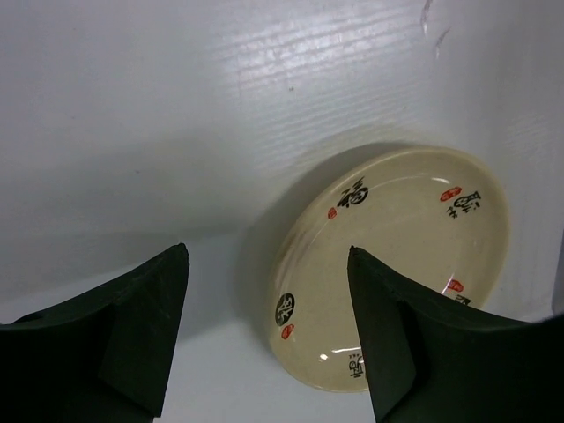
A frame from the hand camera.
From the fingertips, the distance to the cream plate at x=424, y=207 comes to 10 cm.
